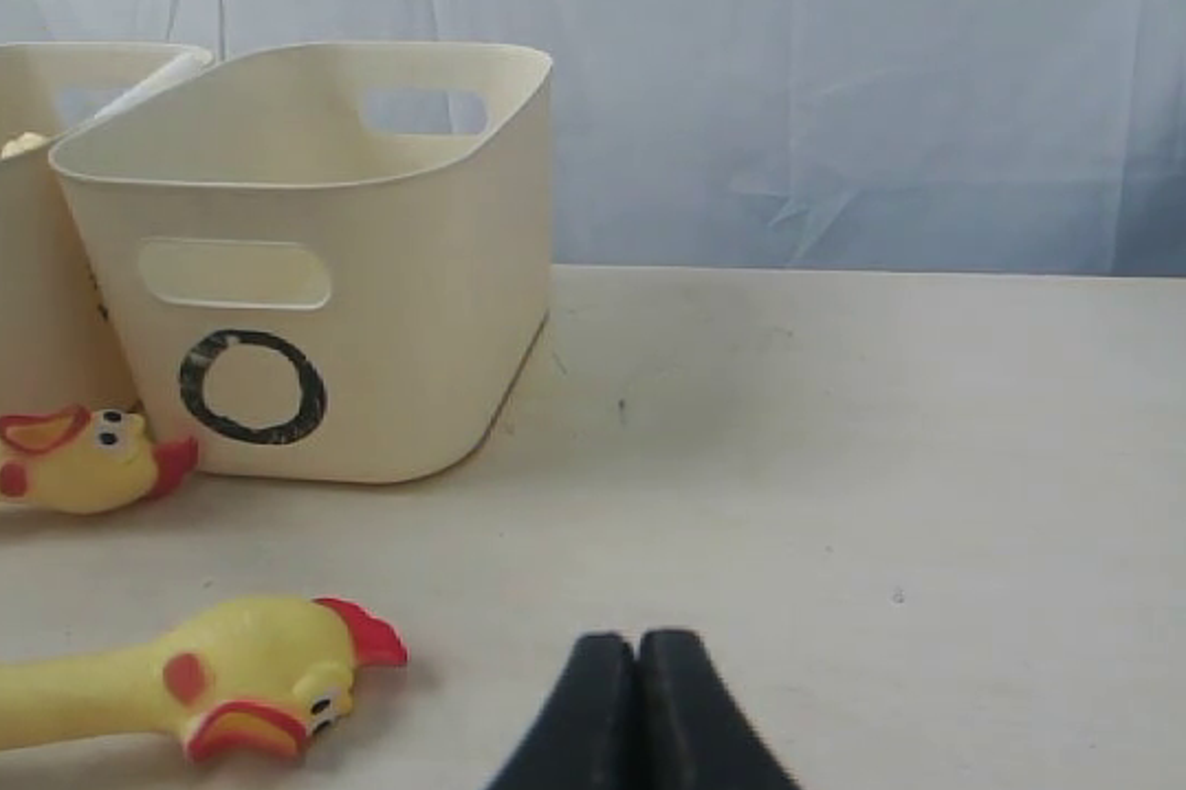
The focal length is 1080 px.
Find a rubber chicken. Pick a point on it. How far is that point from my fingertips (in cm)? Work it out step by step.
Where the fingertips would meet: pixel (632, 708), depth ≈ 12.0 cm
Rubber chicken: pixel (75, 461), depth ≈ 44.7 cm
Ahead = object depth - fingertip depth = 44.7 - 12.0 = 32.7 cm
Right of the fingertips ≈ -22.9 cm
Down from the fingertips ≈ -1.5 cm
Straight-line distance = √(ahead² + right² + down²) = √(32.7² + (-22.9)² + (-1.5)²) = 39.9 cm
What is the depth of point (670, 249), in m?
0.827
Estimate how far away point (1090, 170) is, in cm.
73.8
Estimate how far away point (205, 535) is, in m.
0.461
